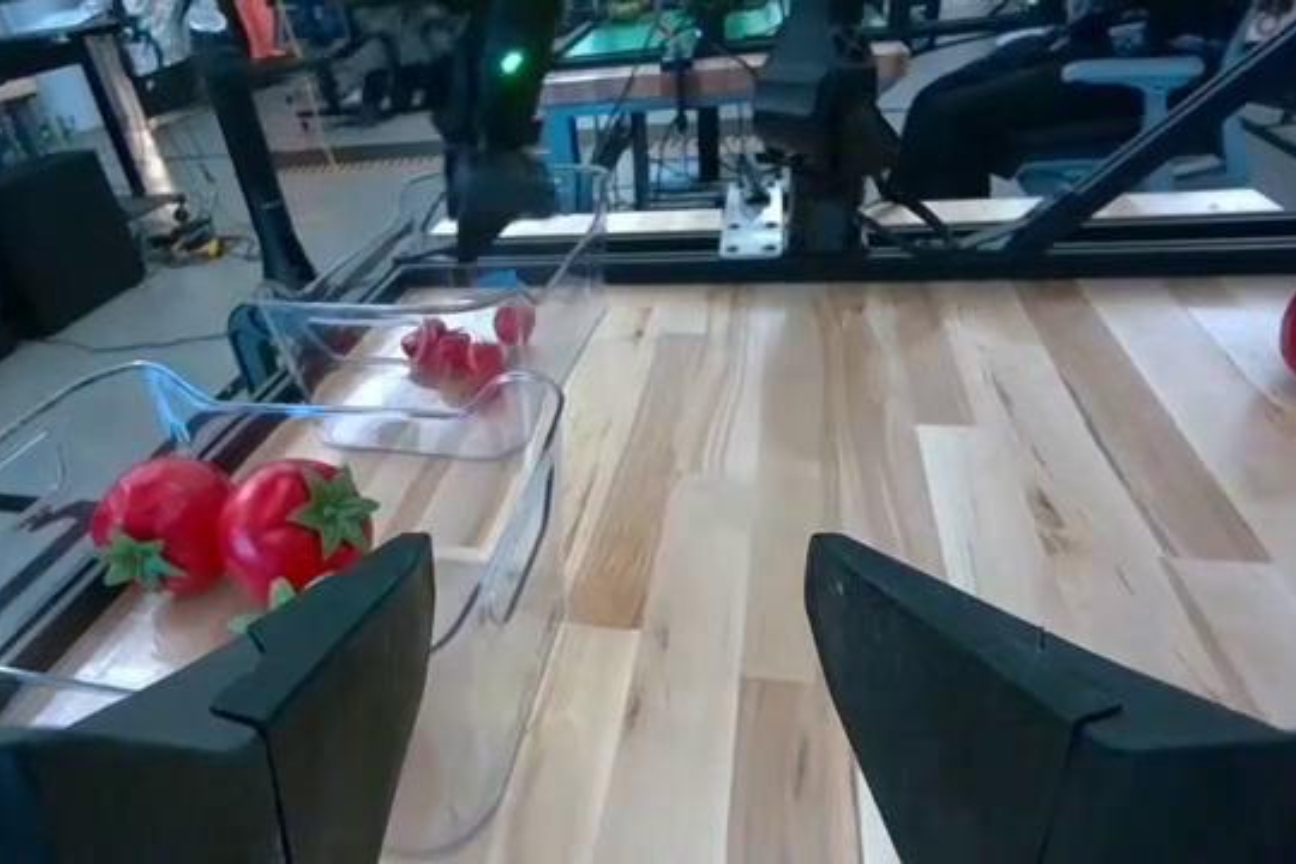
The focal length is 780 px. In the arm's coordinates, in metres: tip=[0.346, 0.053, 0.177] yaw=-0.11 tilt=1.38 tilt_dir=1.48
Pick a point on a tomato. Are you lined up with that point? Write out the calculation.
Tomato: at (157, 512)
Spot straight below the gripper: below the picture
Offset right in the picture ≈ -0.215 m
Offset up in the picture ≈ 0.208 m
Picture right, in the arm's axes = (cos(yaw), sin(yaw)) = (cos(-0.11), sin(-0.11)) = (0.994, -0.110)
Picture up, in the arm's axes = (-sin(yaw), cos(yaw)) = (0.110, 0.994)
Move = offset right · picture right + offset up · picture up = -0.215 · (0.994, -0.110) + 0.208 · (0.110, 0.994) = (-0.191, 0.230) m
Target = tip + move = (0.346, 0.053) + (-0.191, 0.230) = (0.155, 0.283) m
Length of the move = √((-0.191)² + 0.230²) = 0.299 m
Lined up (within 0.02 m)? 0.299 ≥ 0.02, so no
